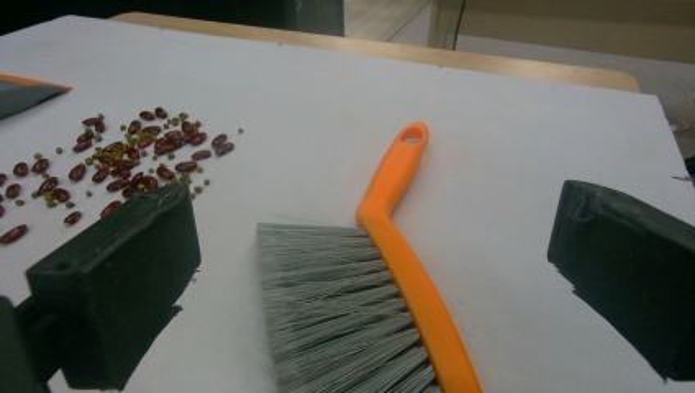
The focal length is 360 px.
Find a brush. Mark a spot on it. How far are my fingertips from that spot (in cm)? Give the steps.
Where the fingertips would meet: at (374, 223), depth ≈ 11.2 cm
Brush: at (363, 333), depth ≈ 15.9 cm
Forward = object depth − fingertip depth = 15.9 − 11.2 = 4.7 cm
Right of the fingertips ≈ -0.1 cm
Down from the fingertips ≈ 5.3 cm
Straight-line distance = √(forward² + right² + down²) = √(4.7² + (-0.1)² + 5.3²) = 7.1 cm
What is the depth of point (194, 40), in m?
0.467
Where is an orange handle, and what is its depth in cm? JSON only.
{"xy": [449, 361], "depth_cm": 14.7}
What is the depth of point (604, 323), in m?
0.166
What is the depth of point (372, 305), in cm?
16.9
